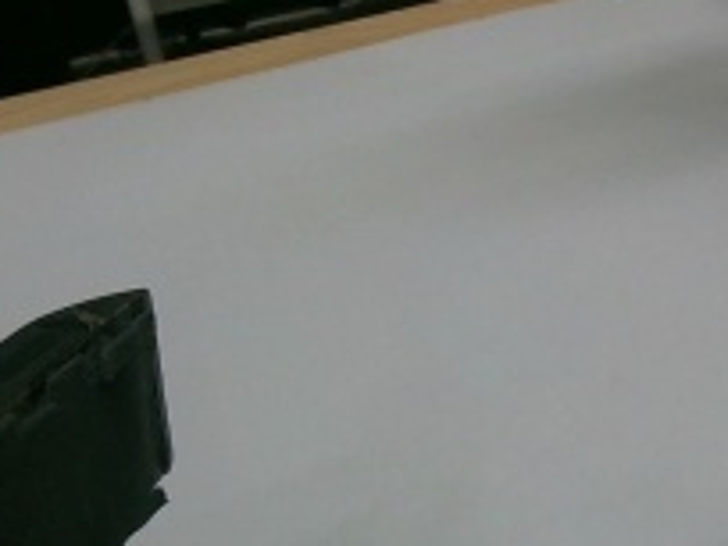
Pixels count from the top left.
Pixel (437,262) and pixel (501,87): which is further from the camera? pixel (501,87)
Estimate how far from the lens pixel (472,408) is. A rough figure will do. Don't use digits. twenty-two centimetres
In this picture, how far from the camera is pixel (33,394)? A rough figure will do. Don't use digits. seven centimetres
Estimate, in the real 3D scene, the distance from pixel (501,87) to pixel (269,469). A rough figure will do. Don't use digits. twenty-five centimetres
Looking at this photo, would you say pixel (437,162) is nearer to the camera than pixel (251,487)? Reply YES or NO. NO
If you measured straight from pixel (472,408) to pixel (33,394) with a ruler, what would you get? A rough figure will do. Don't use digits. sixteen centimetres
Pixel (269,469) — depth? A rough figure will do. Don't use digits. twenty-one centimetres
